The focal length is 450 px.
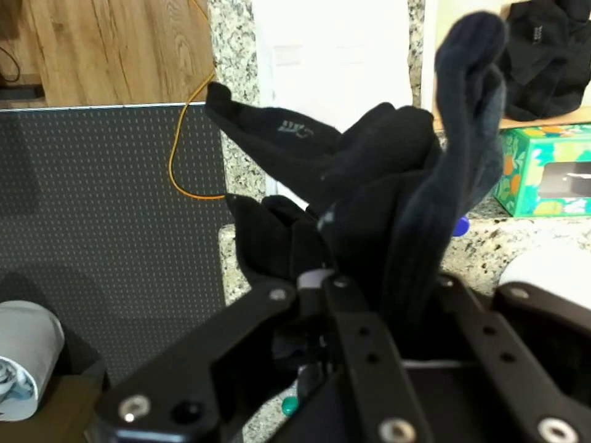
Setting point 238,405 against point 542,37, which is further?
point 542,37

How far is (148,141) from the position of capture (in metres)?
1.603

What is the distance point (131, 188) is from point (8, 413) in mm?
1048

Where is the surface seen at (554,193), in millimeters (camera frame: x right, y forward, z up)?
(372, 656, 40)

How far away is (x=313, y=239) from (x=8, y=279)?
6.895 feet

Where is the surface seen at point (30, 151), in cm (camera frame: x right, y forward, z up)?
(-95.8, 161.7, 25.5)

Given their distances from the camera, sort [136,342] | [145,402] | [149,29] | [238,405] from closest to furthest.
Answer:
1. [145,402]
2. [238,405]
3. [149,29]
4. [136,342]

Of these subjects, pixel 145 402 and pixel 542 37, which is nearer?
pixel 145 402

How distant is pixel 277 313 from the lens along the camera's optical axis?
11.6 centimetres

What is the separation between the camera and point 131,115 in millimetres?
1564

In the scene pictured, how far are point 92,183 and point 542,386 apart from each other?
5.877 ft

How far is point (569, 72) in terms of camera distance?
0.639m

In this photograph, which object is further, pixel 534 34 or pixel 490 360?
pixel 534 34

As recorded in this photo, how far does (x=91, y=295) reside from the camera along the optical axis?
190.0 centimetres

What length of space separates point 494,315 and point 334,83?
1.776 ft

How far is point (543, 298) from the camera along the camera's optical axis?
12.0cm

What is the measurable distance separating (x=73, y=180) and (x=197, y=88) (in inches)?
23.30

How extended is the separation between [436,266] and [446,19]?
2.012 ft

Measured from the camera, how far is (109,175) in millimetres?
1658

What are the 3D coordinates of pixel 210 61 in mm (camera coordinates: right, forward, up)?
(-281, 1493, 532)

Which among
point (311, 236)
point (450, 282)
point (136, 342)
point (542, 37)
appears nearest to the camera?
point (450, 282)

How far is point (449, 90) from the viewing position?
106mm

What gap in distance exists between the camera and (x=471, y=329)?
0.331ft
